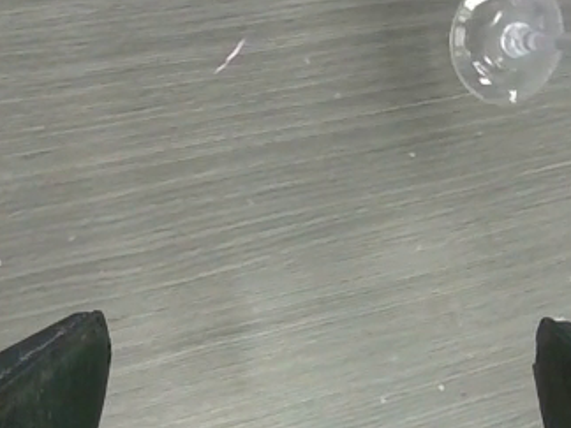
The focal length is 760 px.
Query: what is distance between point column 559, row 177 and point column 217, row 296
In m, please. No need to be exact.
Result: about 0.21 metres
Query: distance camera point column 559, row 177
In m, please. No need to be exact.
Result: about 0.45 metres
Query: Say the depth of point column 217, row 296. In m, please. No need to be exact.
Result: about 0.40 metres
Query: I want to know how far point column 526, row 317 is from the camera. In m, please. No need to be exact.
Result: about 0.43 metres
Query: Give me the depth of point column 120, row 405. In m, please. No need to be exact.
Result: about 0.38 metres
Query: Is it more than 0.2 metres from the camera to point column 478, row 71? Yes or no?
Result: yes
